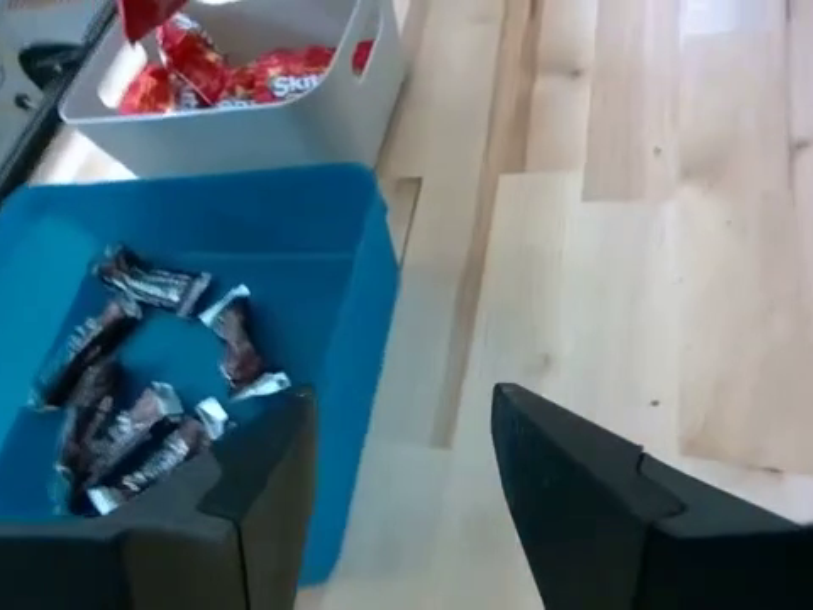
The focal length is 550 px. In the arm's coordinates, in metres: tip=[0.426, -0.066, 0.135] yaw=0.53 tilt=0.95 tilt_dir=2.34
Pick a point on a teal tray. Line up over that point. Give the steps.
Teal tray: at (361, 339)
Going straight down, the gripper lands at: (491, 534)
Error right in the image ≈ -0.041 m
Error up in the image ≈ 0.075 m
Image right, in the arm's axes = (cos(yaw), sin(yaw)) = (cos(0.53), sin(0.53)) = (0.863, 0.506)
Image up, in the arm's axes = (-sin(yaw), cos(yaw)) = (-0.506, 0.863)
Move = error right × image right + error up × image up = -0.041 × (0.863, 0.506) + 0.075 × (-0.506, 0.863) = (-0.073, 0.044) m
Target = tip + move = (0.426, -0.066) + (-0.073, 0.044) = (0.353, -0.022) m
Distance to move = √((-0.073)² + 0.044²) = 0.085 m
Lined up before the move (within 0.02 m)? 0.085 ≥ 0.02, so no
